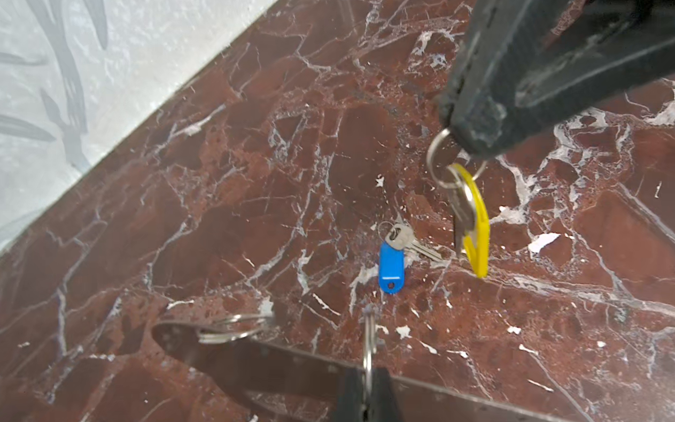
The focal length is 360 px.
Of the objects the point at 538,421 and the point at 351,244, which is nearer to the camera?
the point at 538,421

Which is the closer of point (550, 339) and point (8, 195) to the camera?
point (550, 339)

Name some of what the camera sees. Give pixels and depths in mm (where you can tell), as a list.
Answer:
- red-brown marble floor [246, 113]: 496 mm
- yellow-tagged key [472, 230]
- small steel ring [437, 160]
- thin wire split ring [369, 340]

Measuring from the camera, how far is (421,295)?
29.5 cm

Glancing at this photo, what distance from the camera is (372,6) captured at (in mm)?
554

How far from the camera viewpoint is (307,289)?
1.087ft

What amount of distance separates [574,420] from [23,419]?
0.441 metres

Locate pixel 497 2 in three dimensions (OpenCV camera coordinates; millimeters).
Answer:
(36, -43, 74)

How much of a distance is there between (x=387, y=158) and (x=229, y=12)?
45.3cm

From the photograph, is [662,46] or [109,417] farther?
[109,417]

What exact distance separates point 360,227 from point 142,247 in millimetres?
246

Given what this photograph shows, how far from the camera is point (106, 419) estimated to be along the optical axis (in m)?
0.327

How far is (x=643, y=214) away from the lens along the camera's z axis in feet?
0.887

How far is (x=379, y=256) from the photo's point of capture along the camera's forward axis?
0.324 metres

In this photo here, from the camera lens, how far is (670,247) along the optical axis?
9.95 inches

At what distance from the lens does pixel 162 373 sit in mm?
332

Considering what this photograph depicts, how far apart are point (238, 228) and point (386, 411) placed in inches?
13.18

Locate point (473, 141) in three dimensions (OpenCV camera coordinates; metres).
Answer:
(0.033, -0.016, 0.083)
